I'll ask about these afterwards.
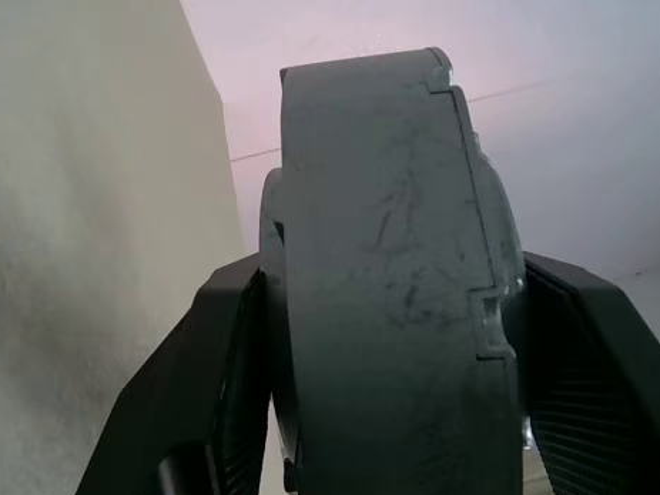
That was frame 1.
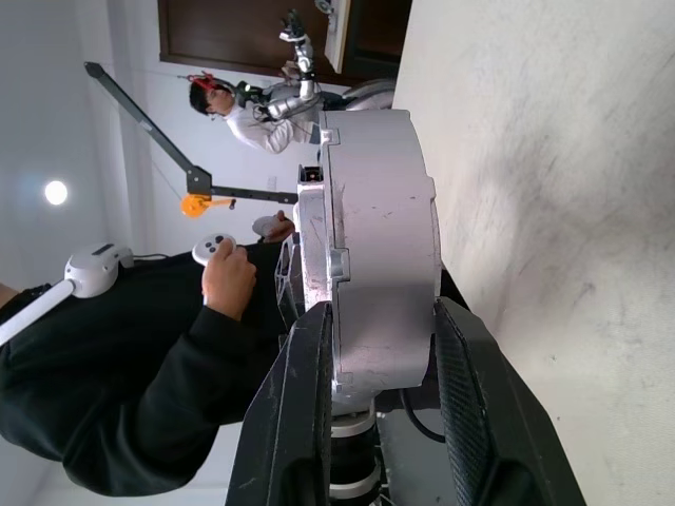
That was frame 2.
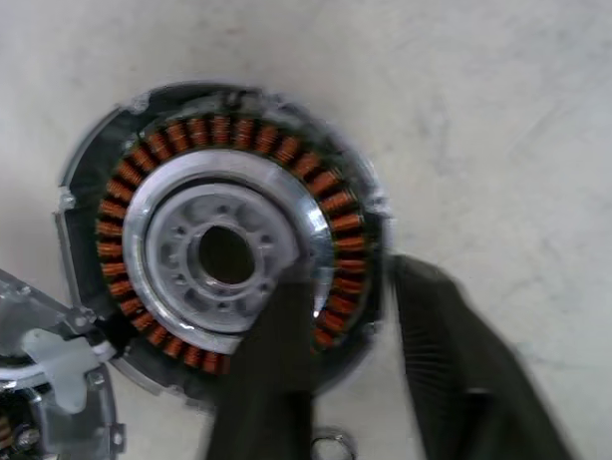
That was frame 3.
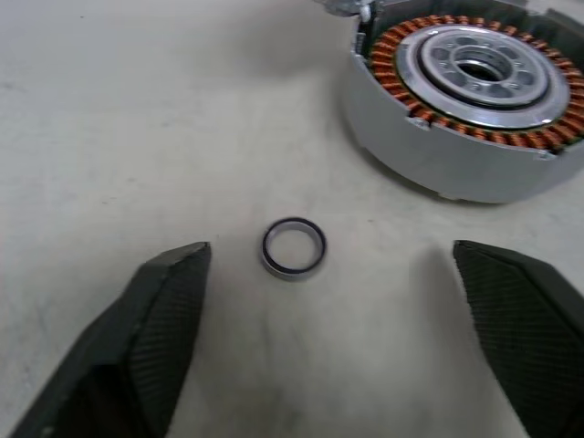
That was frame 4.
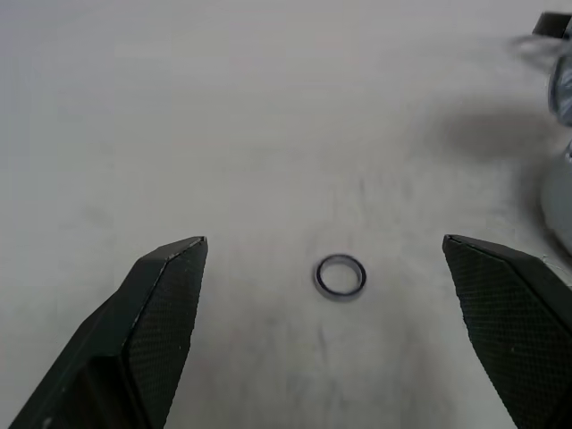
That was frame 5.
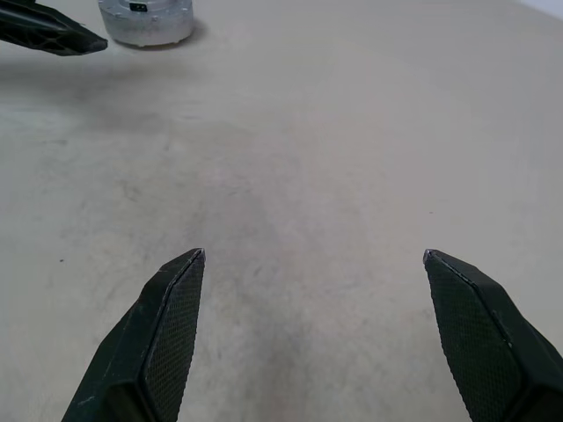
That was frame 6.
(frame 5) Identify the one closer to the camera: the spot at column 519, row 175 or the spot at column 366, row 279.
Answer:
spot at column 366, row 279
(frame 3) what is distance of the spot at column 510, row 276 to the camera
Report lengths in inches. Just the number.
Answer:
4.8
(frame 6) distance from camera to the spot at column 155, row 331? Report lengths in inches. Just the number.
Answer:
2.7
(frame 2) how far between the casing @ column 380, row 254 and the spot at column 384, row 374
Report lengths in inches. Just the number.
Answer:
1.3
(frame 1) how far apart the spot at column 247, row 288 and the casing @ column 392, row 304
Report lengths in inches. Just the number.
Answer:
0.9
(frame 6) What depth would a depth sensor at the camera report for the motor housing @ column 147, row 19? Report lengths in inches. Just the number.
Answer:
11.9
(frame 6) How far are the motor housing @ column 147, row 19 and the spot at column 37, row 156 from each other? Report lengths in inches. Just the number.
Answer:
6.2
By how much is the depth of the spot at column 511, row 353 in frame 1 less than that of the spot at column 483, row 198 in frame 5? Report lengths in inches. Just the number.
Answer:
3.6
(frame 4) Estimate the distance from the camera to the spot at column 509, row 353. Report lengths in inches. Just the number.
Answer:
2.9
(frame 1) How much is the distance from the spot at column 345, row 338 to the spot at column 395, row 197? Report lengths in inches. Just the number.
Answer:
0.9
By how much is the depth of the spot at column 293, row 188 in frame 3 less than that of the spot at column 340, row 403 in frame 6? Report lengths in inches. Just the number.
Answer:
1.3
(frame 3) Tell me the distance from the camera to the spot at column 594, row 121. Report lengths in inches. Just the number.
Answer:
4.2
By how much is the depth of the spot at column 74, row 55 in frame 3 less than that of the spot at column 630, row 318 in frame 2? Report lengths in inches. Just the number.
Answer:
1.9
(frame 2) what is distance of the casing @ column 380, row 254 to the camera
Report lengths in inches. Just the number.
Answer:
3.7
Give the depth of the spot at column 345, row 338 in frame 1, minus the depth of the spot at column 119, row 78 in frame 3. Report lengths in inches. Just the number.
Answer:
-2.0
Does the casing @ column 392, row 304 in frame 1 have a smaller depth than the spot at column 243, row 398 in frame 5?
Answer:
yep
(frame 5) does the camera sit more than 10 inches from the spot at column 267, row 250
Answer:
nope
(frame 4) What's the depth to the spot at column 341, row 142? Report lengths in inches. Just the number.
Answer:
5.4
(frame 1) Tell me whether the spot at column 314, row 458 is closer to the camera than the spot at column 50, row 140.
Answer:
yep
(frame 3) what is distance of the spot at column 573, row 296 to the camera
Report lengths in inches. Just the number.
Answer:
4.8
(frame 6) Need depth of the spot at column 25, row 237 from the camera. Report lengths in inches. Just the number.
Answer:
7.1
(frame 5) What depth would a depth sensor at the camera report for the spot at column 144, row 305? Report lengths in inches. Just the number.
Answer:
2.5
